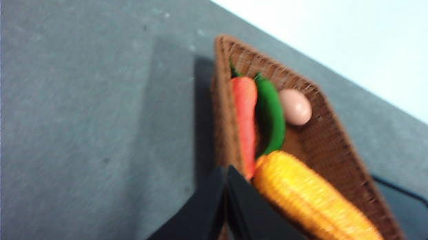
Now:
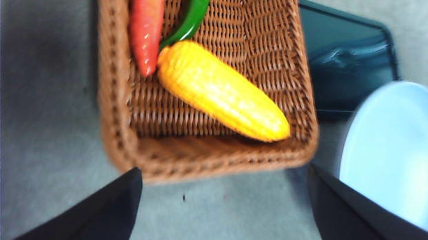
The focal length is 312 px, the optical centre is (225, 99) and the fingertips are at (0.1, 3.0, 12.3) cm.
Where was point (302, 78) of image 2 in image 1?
[379, 201]
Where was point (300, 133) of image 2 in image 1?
out of view
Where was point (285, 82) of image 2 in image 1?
[362, 207]
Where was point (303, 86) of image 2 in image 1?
[382, 208]
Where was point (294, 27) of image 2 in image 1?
[356, 161]
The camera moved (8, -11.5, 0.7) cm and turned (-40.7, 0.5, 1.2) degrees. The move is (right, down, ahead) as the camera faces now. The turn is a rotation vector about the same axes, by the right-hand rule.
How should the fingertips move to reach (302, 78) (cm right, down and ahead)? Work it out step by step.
Same point in image 1: (379, 201)
Lens distortion: small
Corrected for the turn = (379, 201) rotated by (40.7, -0.5, -1.2) degrees = (380, -34)
Disparity in y = -34 - 78 = -112 px
Pixels from centre = -34 - 99 = -133 px
Depth = (focal length * move down - pixels from centre * move ahead) / disparity = (312 * (-11.5) - (-133) * 0.7) / (-112) = (-3588 - (-93.1)) / (-112) = -3494.9 / (-112) = 31.2 cm
Right of the camera = (x - centre x) * depth / focal length = (302 - 225) * 31.2 / 312 = 7.7 cm
Down from the camera = (y - centre y) * depth / focal length = (78 - 99) * 31.2 / 312 = -2.1 cm
From the fingertips = (right, down, depth) - fingertips = (7.7, -2.1, 31.2) - (0.1, 3.0, 12.3) = (7.6, -5.1, 18.9) cm
Between the fingers? no
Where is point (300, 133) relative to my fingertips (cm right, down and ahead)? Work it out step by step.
Same point in image 1: out of view, so can't triangulate
Depth: about 30.4 cm
Right of the camera = (x - centre x) * depth / focal length = (300 - 225) * 30.4 / 312 = 7.3 cm
Down from the camera = (y - centre y) * depth / focal length = (133 - 99) * 30.4 / 312 = 3.3 cm
From the fingertips = (right, down, depth) - fingertips = (7.3, 3.3, 30.4) - (0.1, 3.0, 12.3) = (7.2, 0.3, 18.1) cm
Between the fingers? no
